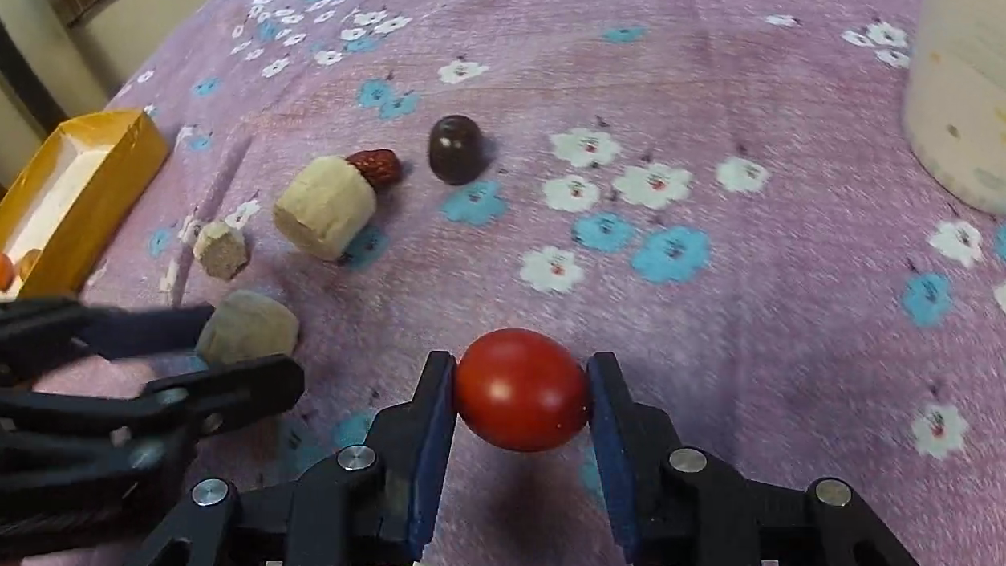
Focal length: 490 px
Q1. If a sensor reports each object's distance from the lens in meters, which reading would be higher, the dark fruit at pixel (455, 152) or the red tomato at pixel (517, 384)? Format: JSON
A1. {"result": "the dark fruit"}

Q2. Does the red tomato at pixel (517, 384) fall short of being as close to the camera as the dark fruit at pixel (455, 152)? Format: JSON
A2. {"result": "no"}

